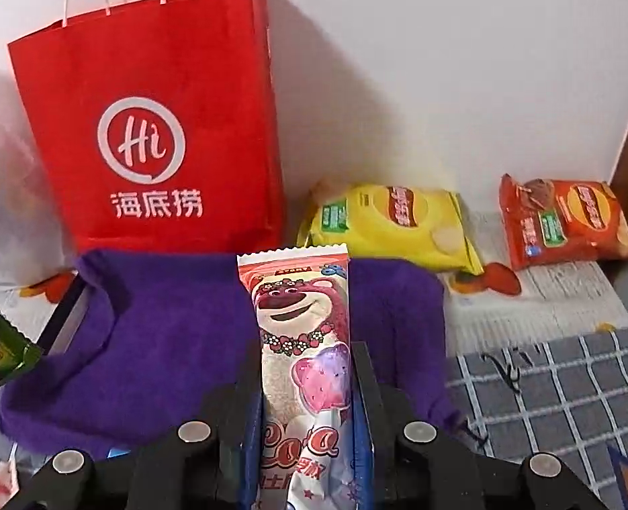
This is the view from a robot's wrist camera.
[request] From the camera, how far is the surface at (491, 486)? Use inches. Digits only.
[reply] 2.5
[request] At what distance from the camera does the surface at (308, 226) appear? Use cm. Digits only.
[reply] 41.8
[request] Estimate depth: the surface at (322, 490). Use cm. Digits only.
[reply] 8.0
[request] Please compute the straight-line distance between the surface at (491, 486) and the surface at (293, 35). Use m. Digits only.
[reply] 0.399
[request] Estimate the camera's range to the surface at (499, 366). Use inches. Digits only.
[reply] 12.4
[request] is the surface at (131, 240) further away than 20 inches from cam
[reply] nope
